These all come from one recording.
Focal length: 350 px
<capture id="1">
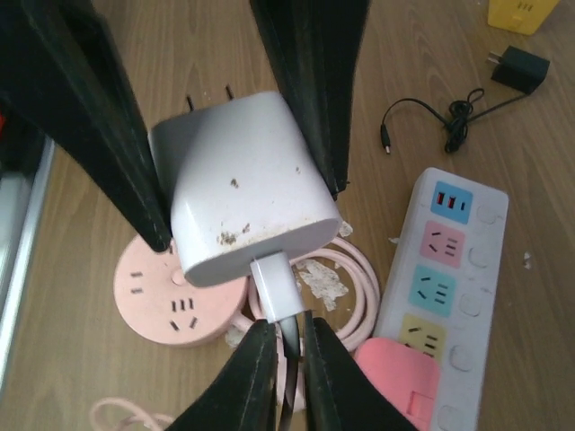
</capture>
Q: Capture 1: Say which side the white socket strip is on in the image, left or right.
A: right
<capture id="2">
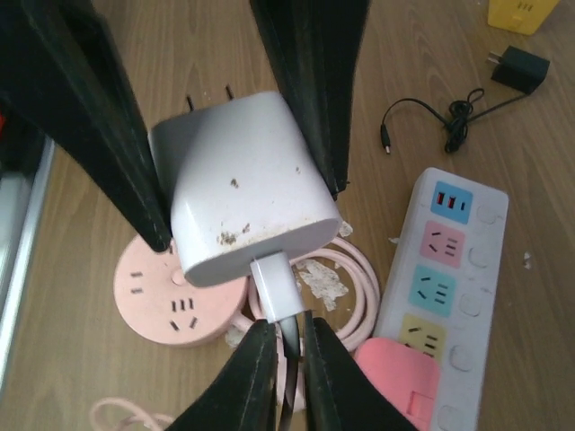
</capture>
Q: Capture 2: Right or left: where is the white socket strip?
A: right
